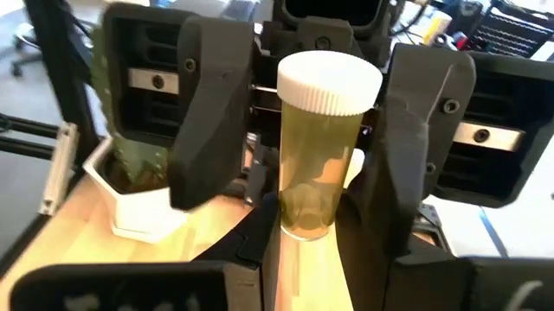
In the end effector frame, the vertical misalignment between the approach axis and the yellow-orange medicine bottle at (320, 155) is 27 mm up.
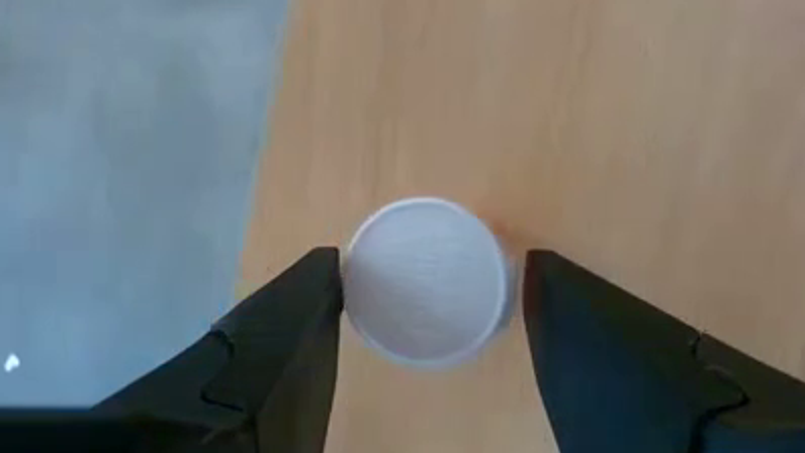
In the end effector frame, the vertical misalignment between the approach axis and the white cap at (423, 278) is 6 mm up.
